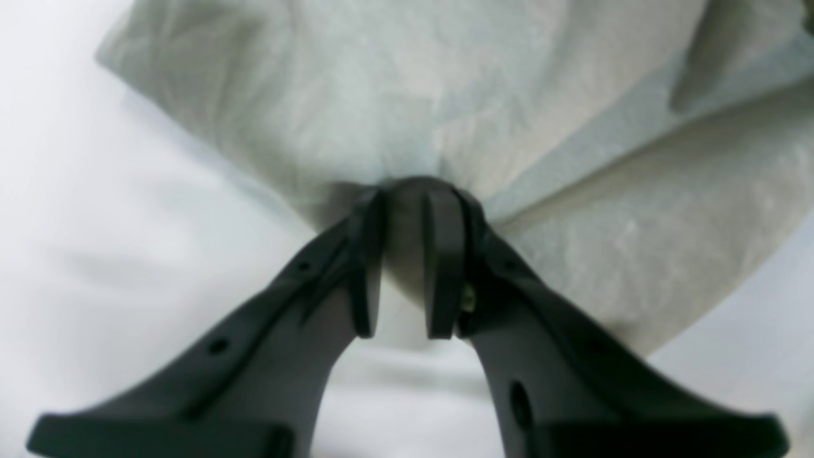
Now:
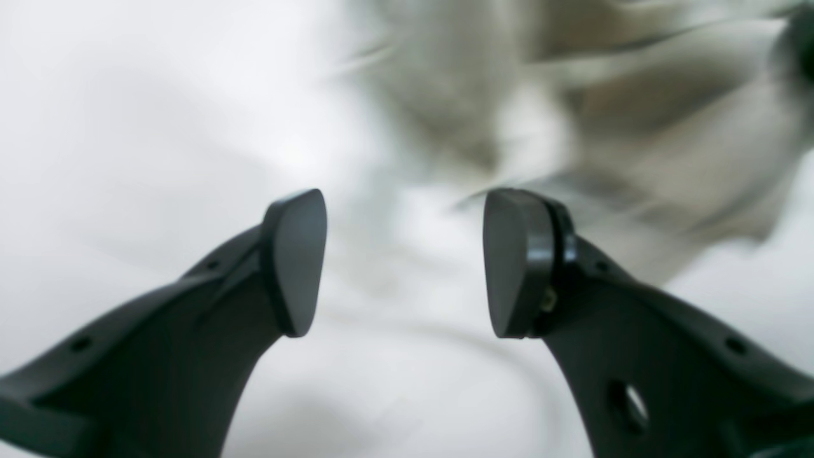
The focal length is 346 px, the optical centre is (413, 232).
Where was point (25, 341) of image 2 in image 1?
out of view
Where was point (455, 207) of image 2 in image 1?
hidden
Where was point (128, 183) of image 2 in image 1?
out of view
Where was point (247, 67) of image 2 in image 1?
out of view
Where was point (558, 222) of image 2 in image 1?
on the gripper
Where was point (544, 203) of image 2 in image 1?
on the gripper
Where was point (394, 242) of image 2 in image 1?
hidden
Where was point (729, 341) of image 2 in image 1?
on the gripper
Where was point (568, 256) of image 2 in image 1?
on the gripper
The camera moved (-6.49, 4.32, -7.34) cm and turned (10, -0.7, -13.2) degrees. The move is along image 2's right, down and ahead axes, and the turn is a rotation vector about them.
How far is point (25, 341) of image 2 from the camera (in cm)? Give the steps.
Same point in image 1: out of view, so can't triangulate
Estimated depth ≈ 27.0 cm
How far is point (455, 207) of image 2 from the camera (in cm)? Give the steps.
Same point in image 1: hidden, so can't triangulate
Estimated depth ≈ 18.5 cm
